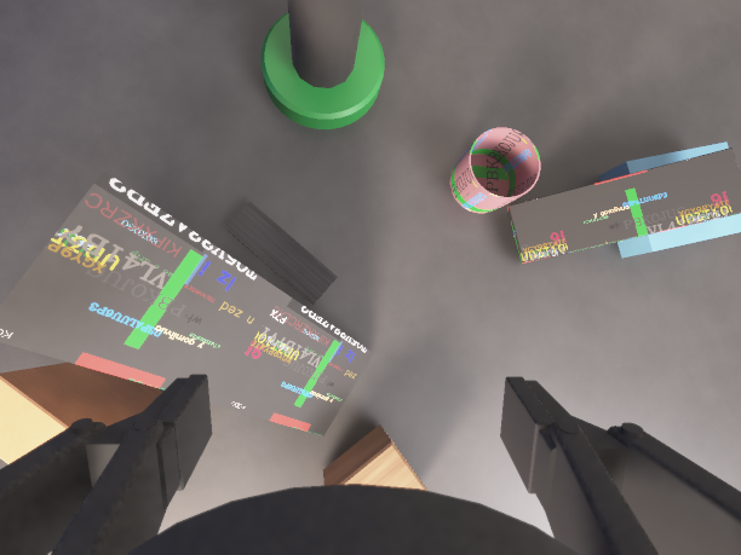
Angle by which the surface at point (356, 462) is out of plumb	1°
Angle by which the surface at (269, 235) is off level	0°
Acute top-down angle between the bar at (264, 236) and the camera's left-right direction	40°
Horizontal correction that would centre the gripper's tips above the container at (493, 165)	0.173 m
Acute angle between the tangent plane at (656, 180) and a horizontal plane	22°
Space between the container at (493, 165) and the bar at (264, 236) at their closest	0.107 m
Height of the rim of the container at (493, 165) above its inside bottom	0.044 m
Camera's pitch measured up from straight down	9°
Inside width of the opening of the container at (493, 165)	0.047 m
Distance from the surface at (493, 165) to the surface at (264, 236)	0.181 m
